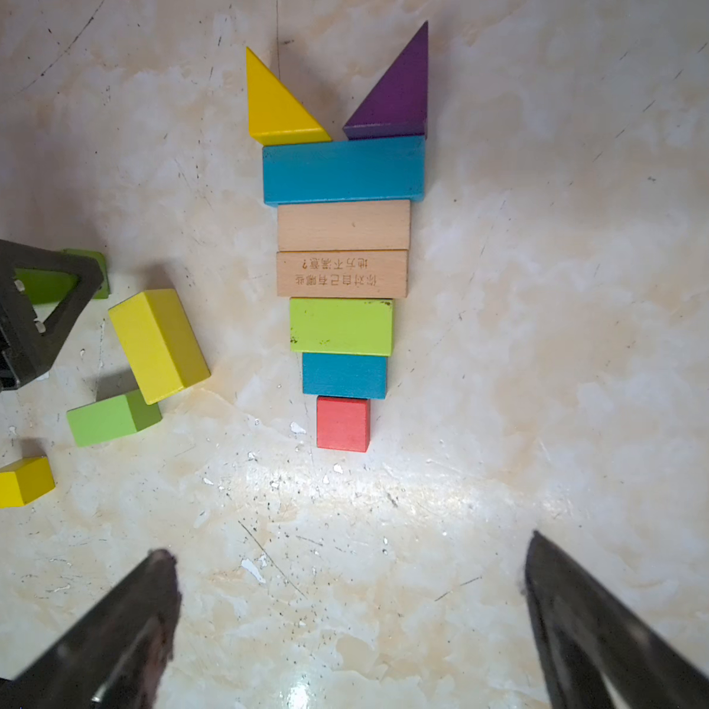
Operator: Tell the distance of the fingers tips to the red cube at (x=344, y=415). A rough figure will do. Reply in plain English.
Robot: Distance from the fingertips to the red cube at (x=344, y=415): 5 inches.
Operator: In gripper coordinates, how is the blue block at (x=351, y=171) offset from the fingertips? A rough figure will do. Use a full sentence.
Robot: The displacement from the fingertips to the blue block at (x=351, y=171) in the end-effector frame is 0 inches to the left, 3 inches up and 7 inches forward.
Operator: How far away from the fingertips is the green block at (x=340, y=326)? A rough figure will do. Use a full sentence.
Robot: From the end effector fingertips to the green block at (x=340, y=326) it is 6 inches.
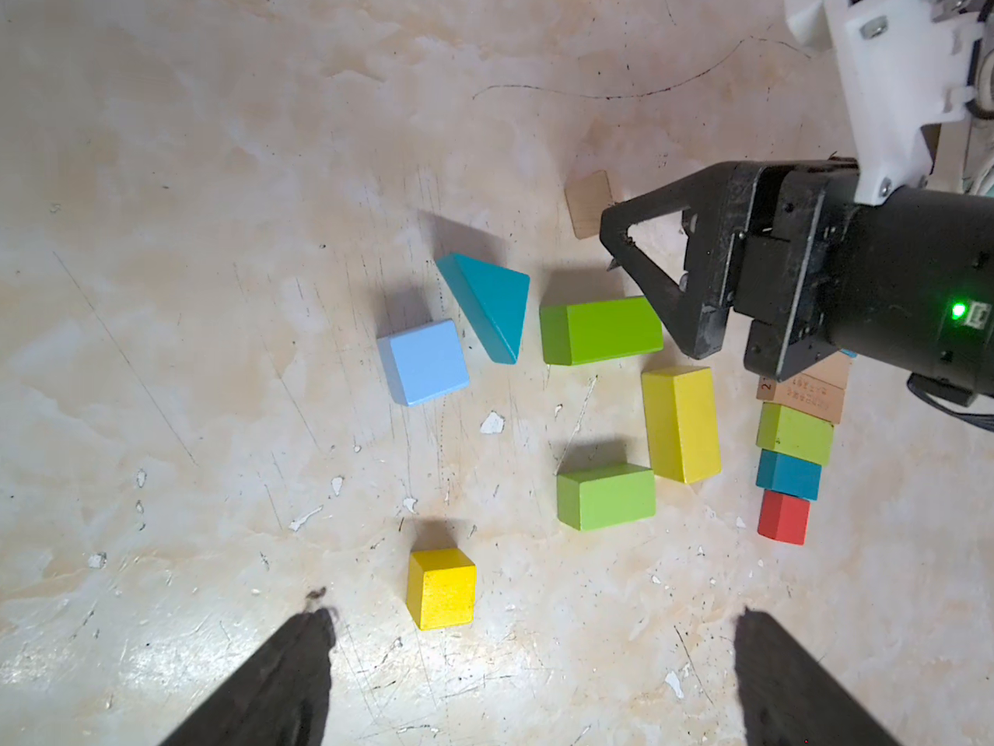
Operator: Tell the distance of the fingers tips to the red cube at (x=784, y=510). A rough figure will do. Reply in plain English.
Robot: Distance from the fingertips to the red cube at (x=784, y=510): 13 inches.
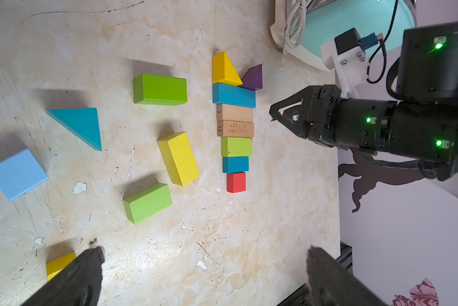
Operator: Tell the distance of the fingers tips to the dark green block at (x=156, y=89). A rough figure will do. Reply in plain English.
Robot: Distance from the fingertips to the dark green block at (x=156, y=89): 8 inches.
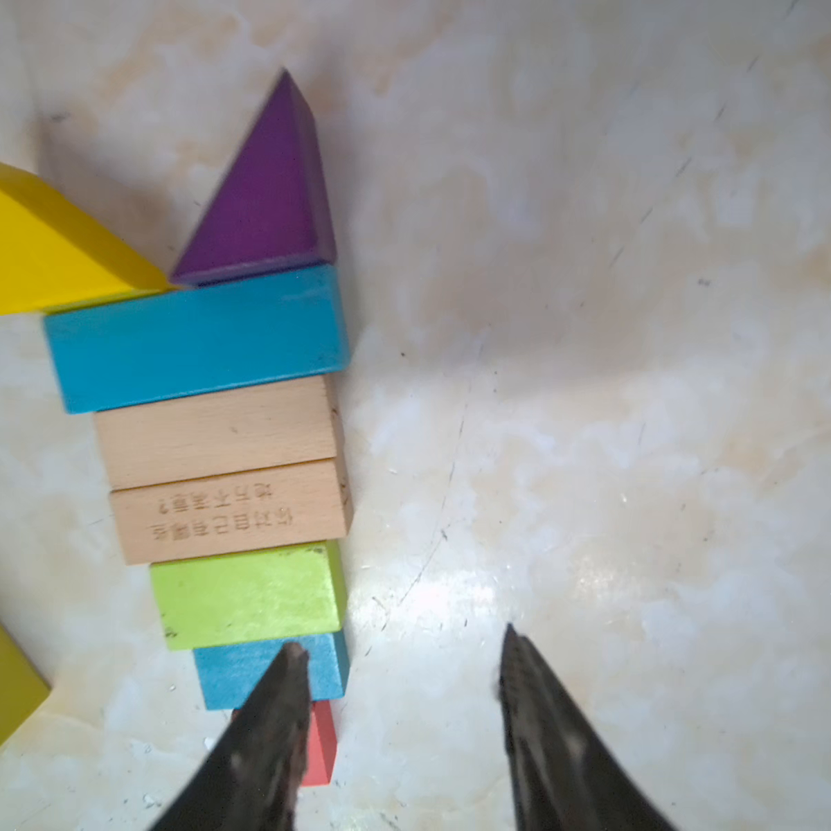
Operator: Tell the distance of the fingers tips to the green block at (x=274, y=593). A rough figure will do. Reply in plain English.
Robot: Distance from the fingertips to the green block at (x=274, y=593): 3 inches.
